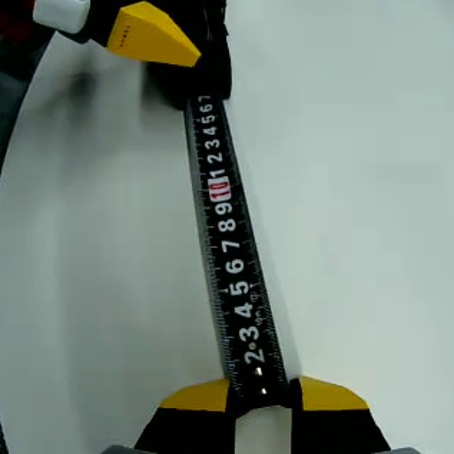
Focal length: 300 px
Operator: For my lab report, what is the width of the tape measure?
Robot: Somewhere near 2.3 cm.
Operator: What's the z-distance of the tape measure from the camera?
Robot: About 11.2 cm.
